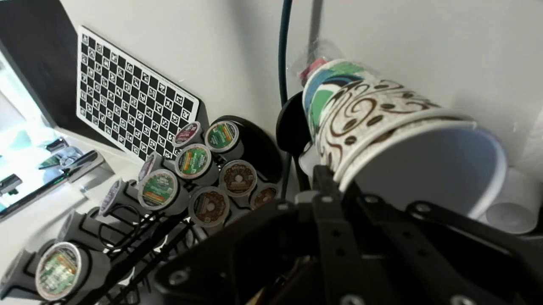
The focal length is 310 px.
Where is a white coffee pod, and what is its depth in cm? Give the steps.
Position in the image: (163, 196)
Edge pixels: (139, 185), (188, 197)
Apparent size = √((188 - 139)² + (197 - 185)²) = 50 px
True size ≈ 5.9 cm
Distance from the camera = focal length · true size / apparent size = 310 · 5.9 / 50 = 36.6 cm
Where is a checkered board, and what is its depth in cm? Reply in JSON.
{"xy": [136, 107], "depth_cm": 58.6}
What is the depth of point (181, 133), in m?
0.456
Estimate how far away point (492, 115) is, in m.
0.277
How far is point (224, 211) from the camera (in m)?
0.385
